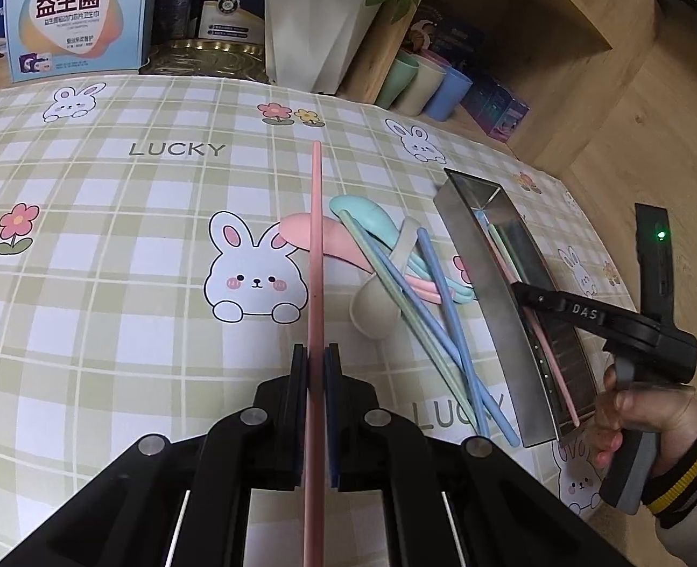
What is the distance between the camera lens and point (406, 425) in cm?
7.7

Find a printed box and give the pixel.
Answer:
(75, 12)

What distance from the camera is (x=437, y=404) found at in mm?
219

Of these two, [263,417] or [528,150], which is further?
[528,150]

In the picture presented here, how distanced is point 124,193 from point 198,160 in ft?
0.253

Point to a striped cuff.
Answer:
(690, 477)

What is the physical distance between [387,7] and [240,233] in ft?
1.254

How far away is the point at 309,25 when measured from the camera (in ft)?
1.086

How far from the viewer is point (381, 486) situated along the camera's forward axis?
2.65 inches

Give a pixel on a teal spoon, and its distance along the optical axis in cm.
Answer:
(360, 211), 27.1 cm

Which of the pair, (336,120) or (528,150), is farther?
(528,150)

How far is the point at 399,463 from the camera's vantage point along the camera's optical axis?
64mm

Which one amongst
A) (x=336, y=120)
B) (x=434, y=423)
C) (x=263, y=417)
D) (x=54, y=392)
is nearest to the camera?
(x=263, y=417)

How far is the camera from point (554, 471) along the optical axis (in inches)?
8.66

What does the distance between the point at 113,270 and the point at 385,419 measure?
0.649 feet

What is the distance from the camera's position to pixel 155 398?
0.154 meters

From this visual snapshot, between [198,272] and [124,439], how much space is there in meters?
0.119

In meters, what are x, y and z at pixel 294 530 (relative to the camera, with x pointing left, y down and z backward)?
(0.025, 0.136, -0.143)

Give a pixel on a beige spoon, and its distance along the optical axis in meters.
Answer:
[373, 311], 0.239 meters

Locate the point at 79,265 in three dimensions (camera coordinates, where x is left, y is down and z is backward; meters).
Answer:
(0.181, -0.010, -0.170)

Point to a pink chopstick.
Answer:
(315, 244)

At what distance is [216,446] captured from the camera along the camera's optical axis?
0.065 metres
